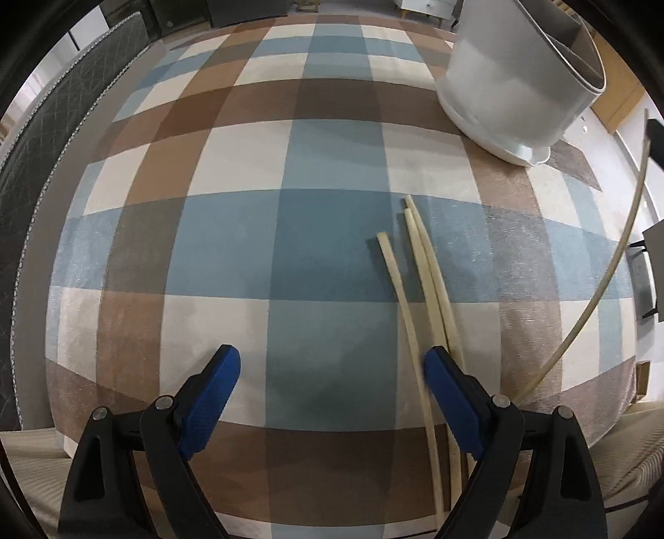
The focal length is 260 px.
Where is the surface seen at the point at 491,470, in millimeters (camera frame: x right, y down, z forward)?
(41, 47, 42)

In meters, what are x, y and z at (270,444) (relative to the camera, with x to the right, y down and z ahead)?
(-0.030, 0.080, 0.106)

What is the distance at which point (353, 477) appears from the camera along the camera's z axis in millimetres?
102

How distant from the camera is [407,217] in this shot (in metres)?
0.134

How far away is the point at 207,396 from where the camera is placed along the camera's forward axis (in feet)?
0.257

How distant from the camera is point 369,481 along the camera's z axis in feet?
0.332

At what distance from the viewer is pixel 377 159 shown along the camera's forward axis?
146 millimetres

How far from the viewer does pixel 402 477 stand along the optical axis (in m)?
0.102

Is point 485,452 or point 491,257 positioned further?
point 491,257

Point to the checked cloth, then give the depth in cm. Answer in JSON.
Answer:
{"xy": [249, 232], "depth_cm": 13.3}

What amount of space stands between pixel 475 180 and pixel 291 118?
0.137m

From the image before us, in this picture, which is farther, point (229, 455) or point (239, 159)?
point (239, 159)

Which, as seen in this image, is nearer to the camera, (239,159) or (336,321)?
(336,321)

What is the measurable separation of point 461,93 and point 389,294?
15.5cm

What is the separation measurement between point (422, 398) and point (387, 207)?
0.104m

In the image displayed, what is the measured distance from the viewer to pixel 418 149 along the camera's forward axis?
0.150 metres

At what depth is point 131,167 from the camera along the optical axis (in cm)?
14.8

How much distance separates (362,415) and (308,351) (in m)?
0.041
